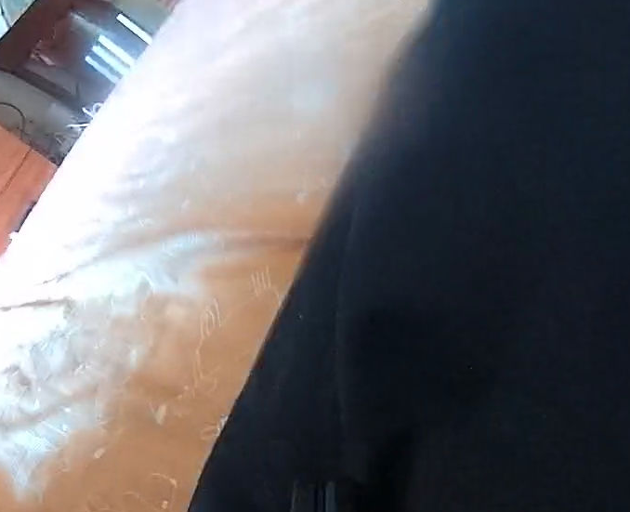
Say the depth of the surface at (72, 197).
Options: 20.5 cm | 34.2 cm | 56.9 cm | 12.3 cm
56.9 cm

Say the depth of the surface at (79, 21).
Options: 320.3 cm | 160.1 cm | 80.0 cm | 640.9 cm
160.1 cm

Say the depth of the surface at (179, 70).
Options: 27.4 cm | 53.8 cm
53.8 cm

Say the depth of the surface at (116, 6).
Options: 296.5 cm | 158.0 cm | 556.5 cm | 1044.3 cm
158.0 cm

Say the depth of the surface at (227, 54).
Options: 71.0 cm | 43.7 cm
43.7 cm

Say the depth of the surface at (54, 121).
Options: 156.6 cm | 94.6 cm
156.6 cm

